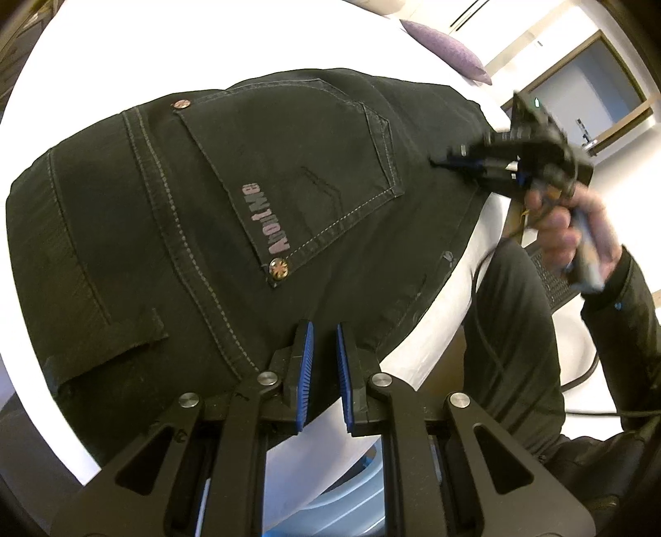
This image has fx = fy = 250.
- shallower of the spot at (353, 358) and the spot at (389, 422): the spot at (389, 422)
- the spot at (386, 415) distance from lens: 0.070 m
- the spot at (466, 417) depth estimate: 0.063 m
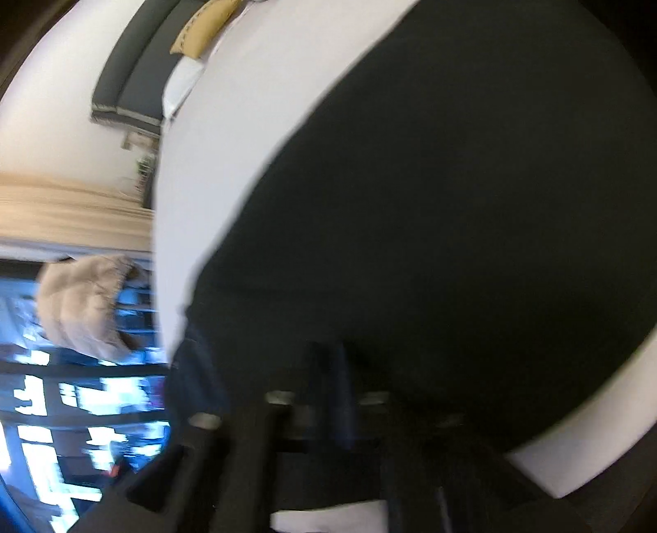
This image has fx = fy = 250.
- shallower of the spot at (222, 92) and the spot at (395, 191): the spot at (395, 191)
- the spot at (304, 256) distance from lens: 0.162 m
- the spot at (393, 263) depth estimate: 0.127 m
